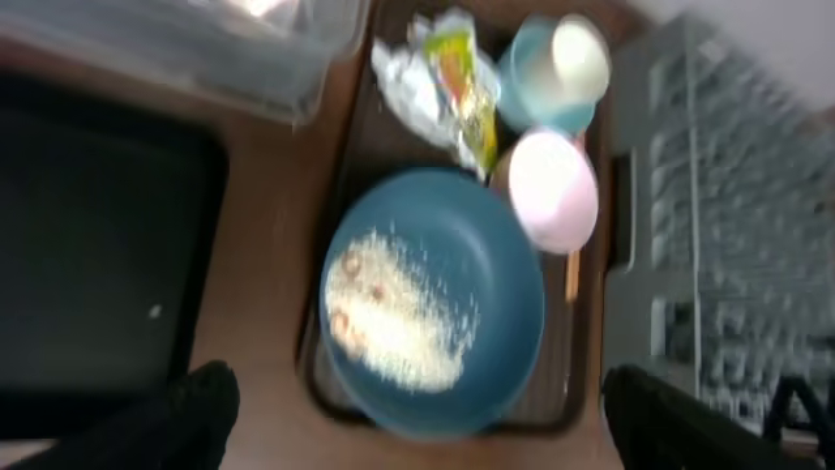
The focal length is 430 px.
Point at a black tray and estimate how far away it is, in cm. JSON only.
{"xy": [90, 248], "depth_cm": 25.8}
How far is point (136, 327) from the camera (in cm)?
26.4
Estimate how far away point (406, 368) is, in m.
0.347
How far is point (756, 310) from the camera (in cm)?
56.9
